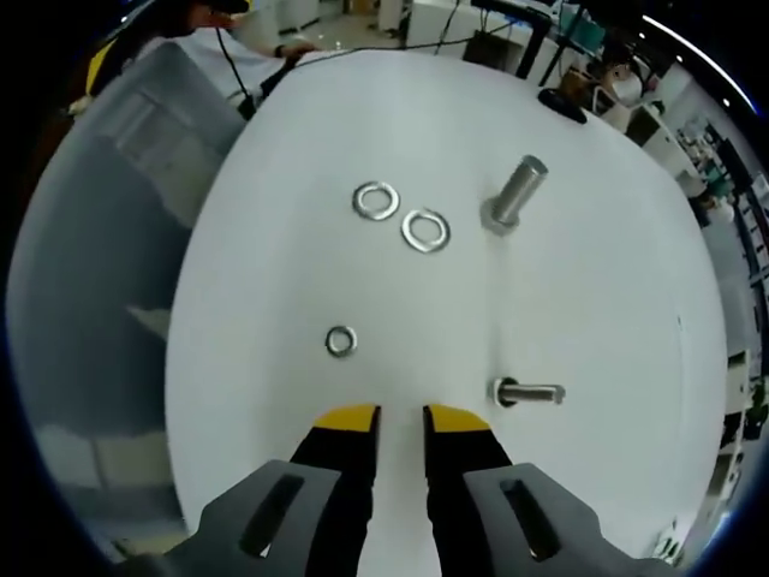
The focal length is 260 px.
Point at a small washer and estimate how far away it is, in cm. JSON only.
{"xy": [369, 213], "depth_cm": 17.5}
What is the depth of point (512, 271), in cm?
17.2
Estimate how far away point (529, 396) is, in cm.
10.6
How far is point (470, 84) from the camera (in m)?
0.267
